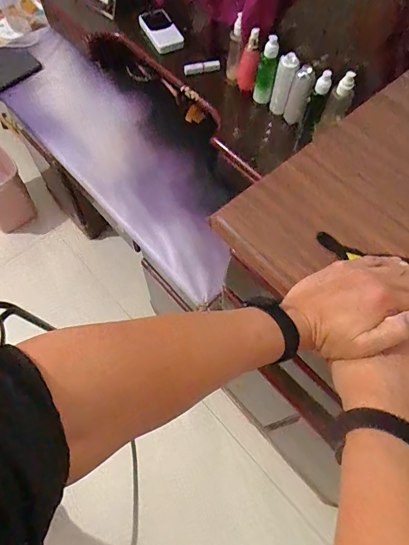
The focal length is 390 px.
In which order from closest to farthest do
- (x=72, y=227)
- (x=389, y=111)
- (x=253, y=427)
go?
(x=389, y=111) < (x=253, y=427) < (x=72, y=227)

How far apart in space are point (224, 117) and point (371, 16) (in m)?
0.417

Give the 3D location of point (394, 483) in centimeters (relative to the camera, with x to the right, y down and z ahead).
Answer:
(13.6, 15.1, 27.8)

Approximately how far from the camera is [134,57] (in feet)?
3.394

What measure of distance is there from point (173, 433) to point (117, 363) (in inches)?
41.37

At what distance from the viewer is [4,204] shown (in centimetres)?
149.6

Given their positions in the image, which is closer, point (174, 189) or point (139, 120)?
point (174, 189)

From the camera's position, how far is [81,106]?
45.67 inches

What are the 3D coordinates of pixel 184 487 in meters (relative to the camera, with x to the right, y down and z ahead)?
(-0.060, 0.638, 1.146)

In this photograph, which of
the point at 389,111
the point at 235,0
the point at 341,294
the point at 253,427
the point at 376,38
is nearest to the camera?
the point at 341,294

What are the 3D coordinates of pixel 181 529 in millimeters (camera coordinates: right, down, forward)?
(-66, 734, 1104)

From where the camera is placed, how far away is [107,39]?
1.023m

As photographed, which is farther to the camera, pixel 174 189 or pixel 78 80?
pixel 78 80

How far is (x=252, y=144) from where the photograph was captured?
982mm

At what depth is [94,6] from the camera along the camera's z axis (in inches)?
40.67

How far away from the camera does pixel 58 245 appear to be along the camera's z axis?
5.544 feet

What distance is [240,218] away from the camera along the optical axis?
0.481 metres

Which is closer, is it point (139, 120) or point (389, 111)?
point (389, 111)

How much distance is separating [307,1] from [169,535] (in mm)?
1341

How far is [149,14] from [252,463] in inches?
50.89

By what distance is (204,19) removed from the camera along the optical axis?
90.6cm

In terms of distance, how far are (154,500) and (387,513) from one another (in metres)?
1.028

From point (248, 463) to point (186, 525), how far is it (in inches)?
9.56
